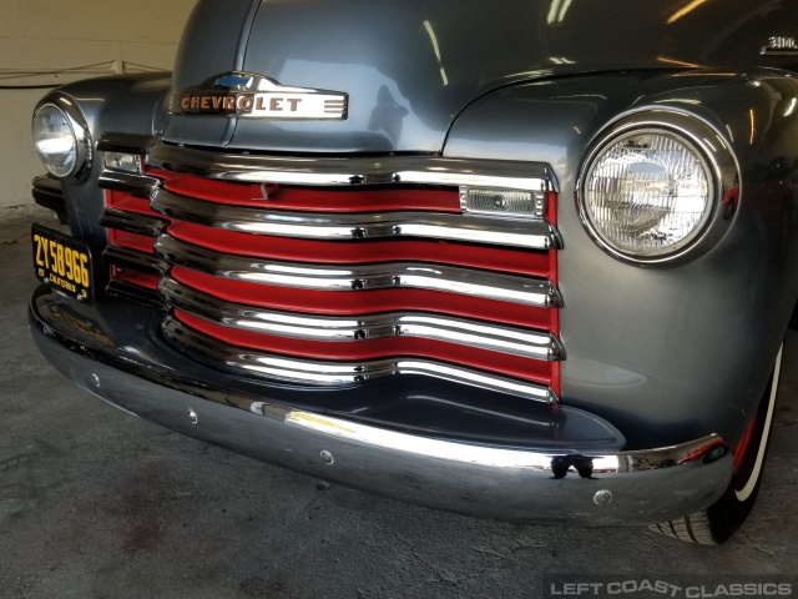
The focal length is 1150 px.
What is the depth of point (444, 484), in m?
2.060
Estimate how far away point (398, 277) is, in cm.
220.8
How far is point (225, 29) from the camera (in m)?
2.361
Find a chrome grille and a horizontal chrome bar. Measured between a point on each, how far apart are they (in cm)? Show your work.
Chrome grille: pixel (343, 268), depth ≈ 221.2 cm
Horizontal chrome bar: pixel (388, 448), depth ≈ 206.6 cm
Gap across the image ≈ 33.7 cm
Depth gap = 221.2 − 206.6 = 14.6 cm
Straight-line distance = √(gap across the image² + depth gap²) = √(33.7² + 14.6²) = 36.7 cm
